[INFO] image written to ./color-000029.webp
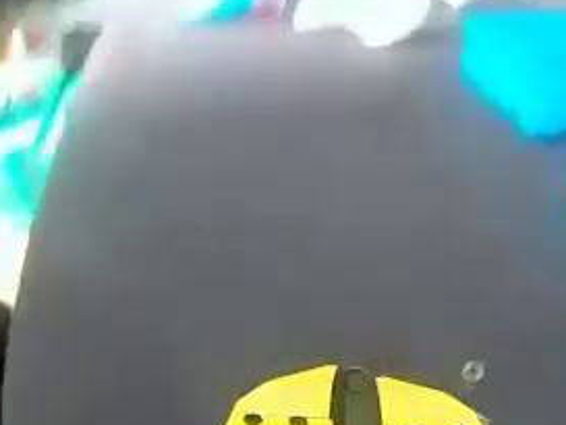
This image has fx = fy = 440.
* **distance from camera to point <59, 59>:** 1.419 m.
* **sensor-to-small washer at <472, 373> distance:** 0.175 m.
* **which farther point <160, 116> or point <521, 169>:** Point <160, 116>.
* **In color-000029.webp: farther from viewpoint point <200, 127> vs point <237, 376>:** Point <200, 127>.
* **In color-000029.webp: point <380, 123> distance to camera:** 0.311 m.
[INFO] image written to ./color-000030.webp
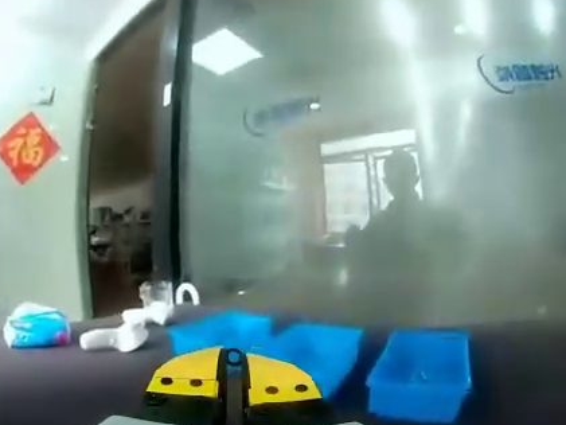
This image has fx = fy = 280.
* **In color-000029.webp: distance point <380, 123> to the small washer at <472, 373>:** 0.196 m.
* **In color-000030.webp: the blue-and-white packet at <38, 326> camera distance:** 0.352 m.
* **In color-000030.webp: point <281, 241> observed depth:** 0.731 m.
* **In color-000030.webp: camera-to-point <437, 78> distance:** 0.510 m.
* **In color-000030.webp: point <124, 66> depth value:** 1.315 m.
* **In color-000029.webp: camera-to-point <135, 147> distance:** 0.315 m.
